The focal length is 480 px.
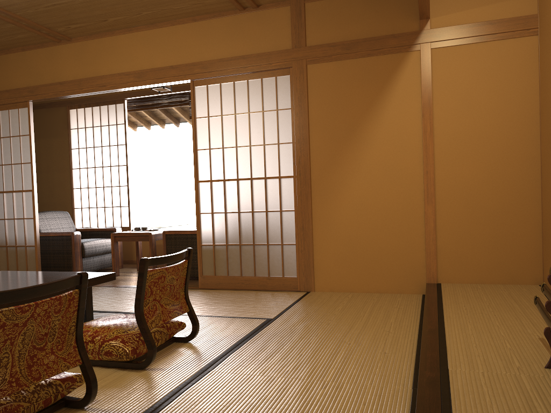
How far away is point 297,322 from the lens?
3088 millimetres

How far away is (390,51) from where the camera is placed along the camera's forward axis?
12.5 ft

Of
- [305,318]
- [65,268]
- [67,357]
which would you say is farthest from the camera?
[65,268]

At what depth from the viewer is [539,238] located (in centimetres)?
355

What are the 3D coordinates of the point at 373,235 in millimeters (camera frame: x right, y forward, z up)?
(810, 3934, -163)

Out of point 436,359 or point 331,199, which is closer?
point 436,359

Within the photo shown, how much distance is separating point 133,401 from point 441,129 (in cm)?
296

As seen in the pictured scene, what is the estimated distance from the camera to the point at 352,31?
392 cm

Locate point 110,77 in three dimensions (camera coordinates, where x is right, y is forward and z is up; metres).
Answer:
(-1.61, 4.65, 1.35)

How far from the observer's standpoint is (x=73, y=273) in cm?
322

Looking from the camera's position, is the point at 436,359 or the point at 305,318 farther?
the point at 305,318

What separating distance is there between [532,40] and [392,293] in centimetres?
218

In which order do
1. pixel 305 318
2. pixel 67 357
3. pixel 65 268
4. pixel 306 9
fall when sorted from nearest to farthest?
1. pixel 67 357
2. pixel 305 318
3. pixel 306 9
4. pixel 65 268

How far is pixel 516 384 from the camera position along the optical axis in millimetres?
1746

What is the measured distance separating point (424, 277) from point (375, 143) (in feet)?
3.77

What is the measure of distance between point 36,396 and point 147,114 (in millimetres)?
6639

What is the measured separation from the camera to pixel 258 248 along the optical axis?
22.0ft

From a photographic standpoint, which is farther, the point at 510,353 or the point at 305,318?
the point at 305,318

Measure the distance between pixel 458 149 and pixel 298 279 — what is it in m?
1.69

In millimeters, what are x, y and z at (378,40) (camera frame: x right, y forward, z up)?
(829, 3836, 1416)

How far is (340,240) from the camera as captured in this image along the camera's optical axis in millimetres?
4020

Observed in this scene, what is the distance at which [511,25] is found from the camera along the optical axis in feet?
11.6

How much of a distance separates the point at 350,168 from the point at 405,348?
1.83 m
